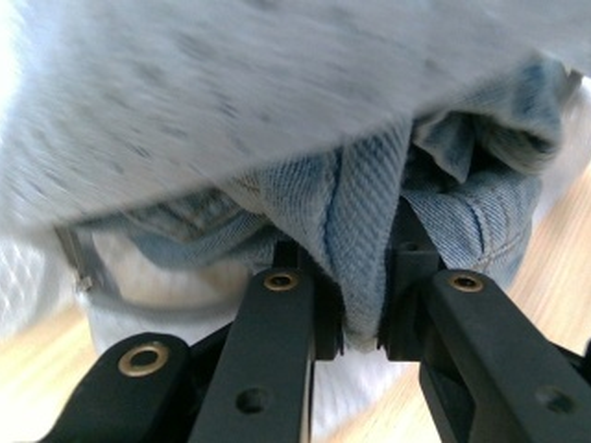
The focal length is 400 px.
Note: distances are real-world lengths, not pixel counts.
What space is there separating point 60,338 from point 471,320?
18.3cm

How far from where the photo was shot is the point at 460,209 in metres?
0.10

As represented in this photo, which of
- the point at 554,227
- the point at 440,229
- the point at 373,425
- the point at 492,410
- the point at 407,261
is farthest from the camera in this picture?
the point at 554,227

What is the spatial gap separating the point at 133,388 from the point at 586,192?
284mm

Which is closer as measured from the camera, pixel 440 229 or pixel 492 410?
pixel 492 410

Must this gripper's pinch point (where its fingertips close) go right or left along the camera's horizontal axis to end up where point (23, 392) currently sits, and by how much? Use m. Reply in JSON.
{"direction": "left", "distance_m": 0.128}

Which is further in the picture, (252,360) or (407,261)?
(407,261)

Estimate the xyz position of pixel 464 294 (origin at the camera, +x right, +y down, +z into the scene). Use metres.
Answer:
(0.030, 0.013, 0.068)

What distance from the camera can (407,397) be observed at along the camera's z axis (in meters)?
0.17

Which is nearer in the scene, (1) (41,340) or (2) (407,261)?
(2) (407,261)

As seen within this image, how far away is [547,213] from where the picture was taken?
0.23 m

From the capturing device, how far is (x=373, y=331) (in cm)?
8.4

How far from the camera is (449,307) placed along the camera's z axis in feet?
0.21

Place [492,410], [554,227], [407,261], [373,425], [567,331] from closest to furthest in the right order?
[492,410]
[407,261]
[373,425]
[567,331]
[554,227]

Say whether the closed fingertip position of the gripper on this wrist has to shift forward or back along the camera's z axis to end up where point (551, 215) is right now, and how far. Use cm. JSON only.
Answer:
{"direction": "forward", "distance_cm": 12.1}

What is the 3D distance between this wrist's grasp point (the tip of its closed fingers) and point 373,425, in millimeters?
100

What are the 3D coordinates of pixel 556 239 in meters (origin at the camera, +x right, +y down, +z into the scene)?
(0.152, 0.010, 0.222)

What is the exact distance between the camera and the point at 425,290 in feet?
0.24

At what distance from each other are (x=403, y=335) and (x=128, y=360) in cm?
5.2

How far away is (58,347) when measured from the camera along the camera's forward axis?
18.1 cm

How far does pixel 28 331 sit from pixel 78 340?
22 mm

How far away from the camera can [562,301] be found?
0.653ft

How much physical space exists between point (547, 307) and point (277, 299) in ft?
0.61

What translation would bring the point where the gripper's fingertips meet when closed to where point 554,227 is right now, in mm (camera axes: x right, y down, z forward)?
(136, 2, 116)

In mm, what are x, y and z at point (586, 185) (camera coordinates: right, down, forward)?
(191, -24, 247)

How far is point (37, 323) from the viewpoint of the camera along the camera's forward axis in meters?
0.18

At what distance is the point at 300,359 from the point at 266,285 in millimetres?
21
